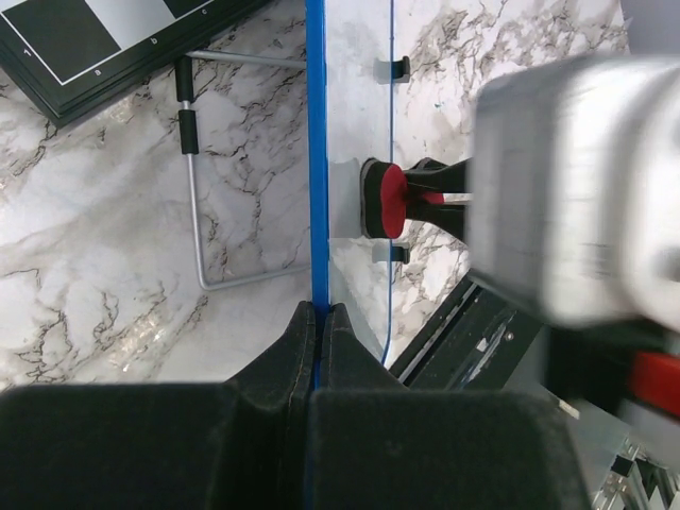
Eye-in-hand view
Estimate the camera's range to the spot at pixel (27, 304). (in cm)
22.5 cm.
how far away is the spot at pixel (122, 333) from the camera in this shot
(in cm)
25.4 cm.
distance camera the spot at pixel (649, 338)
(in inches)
2.7 in.
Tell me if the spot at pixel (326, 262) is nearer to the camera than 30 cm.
Yes.
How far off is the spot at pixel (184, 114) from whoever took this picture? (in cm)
25.2 cm.
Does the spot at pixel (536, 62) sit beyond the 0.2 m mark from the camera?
Yes.
